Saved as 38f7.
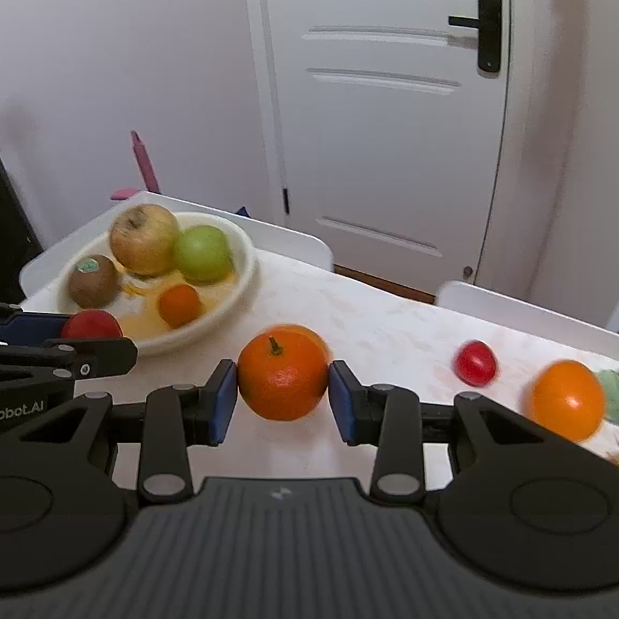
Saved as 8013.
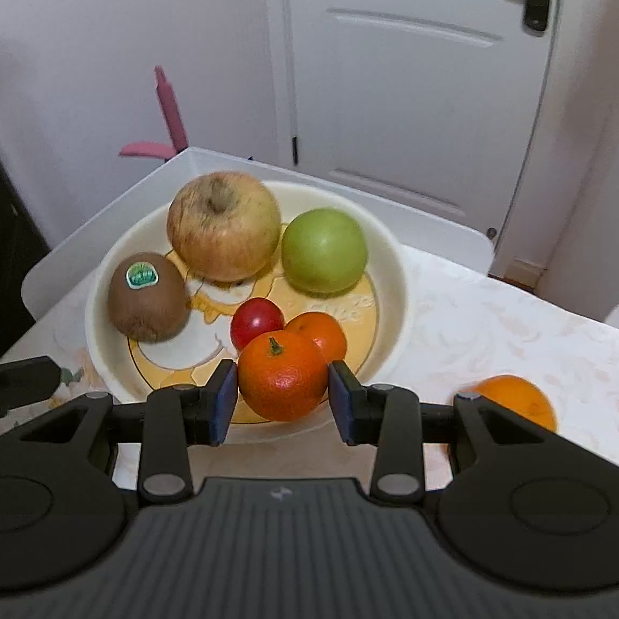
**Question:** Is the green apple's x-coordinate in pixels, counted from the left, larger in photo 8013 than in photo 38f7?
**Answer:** yes

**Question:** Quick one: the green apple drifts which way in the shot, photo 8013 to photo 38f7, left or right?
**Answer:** left

